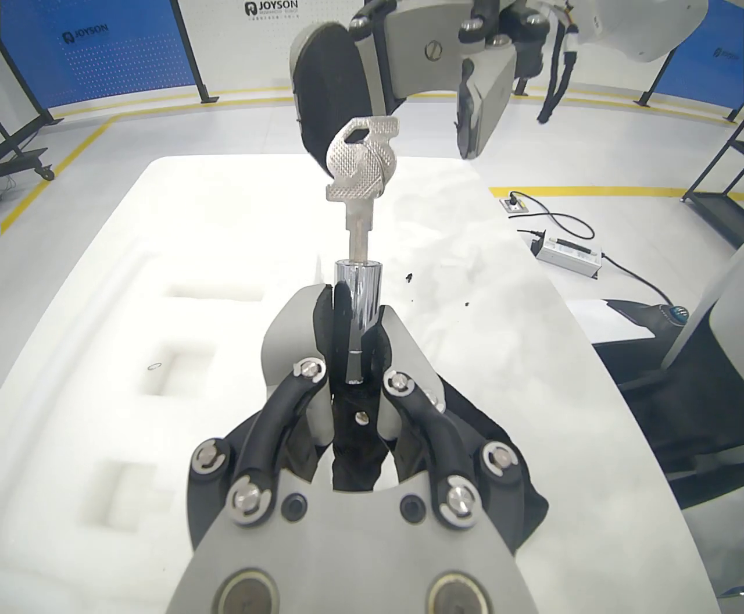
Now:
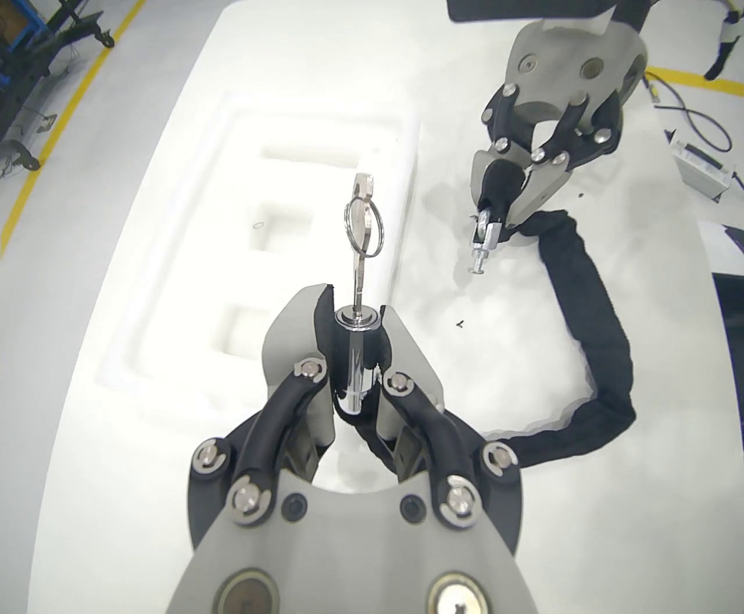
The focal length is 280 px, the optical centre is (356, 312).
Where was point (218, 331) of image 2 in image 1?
[97, 496]
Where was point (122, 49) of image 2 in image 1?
[61, 182]
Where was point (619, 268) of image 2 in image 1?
[511, 361]
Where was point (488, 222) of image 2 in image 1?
hidden
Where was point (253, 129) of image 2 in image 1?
[161, 270]
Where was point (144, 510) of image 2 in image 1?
out of view
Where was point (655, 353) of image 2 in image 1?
[566, 439]
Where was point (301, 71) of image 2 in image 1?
[217, 216]
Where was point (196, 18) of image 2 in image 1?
[137, 161]
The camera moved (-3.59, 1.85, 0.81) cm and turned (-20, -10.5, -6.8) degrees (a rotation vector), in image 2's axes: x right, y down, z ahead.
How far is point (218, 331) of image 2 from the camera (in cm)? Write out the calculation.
In image 1: (97, 496)
Lens distortion: too large to triangulate
Depth: about 22.0 cm
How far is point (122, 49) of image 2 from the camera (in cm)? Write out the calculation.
In image 1: (61, 182)
Lens distortion: too large to triangulate
Depth: about 151.7 cm
